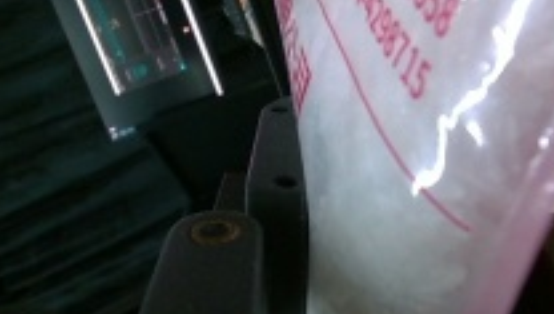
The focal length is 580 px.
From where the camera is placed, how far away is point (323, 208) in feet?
0.29

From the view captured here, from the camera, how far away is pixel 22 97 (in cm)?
239.1

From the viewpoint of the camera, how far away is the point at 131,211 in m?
2.49

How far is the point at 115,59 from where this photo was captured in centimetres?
193.9

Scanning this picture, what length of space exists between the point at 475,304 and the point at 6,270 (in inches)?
108.60

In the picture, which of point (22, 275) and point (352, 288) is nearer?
point (352, 288)

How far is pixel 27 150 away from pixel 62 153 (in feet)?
0.44

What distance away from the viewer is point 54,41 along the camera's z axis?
2347 millimetres

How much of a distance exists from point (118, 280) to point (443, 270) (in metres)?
2.63

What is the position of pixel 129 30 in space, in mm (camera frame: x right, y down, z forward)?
(-472, -410, 1913)

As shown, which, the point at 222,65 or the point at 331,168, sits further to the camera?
the point at 222,65

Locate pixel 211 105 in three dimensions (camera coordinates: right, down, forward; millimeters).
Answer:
(-209, -171, 1929)

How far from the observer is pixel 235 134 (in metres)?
1.97

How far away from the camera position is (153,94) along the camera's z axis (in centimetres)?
195.4

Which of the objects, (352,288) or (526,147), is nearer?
(526,147)

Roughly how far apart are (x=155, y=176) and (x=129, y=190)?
12.5cm

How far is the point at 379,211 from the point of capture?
0.08 metres

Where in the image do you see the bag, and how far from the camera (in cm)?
[432,91], 6.8 cm
